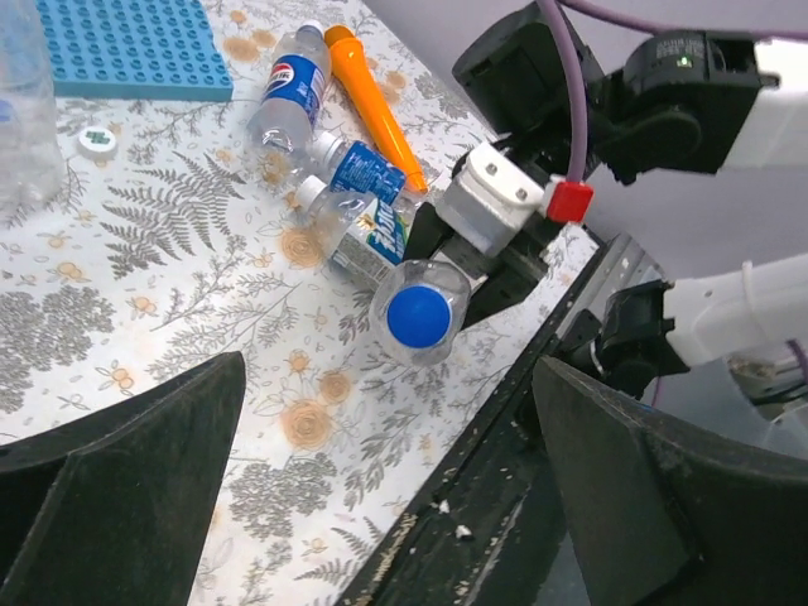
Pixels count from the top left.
the blue cap from gripper fingertips ... 0.084 m
end effector advance needed to reach the labelled bottle at <282, 125> ... 0.339 m
tool tip to the blue-and-white bottle label at <296, 78> along axis ... 0.408 m
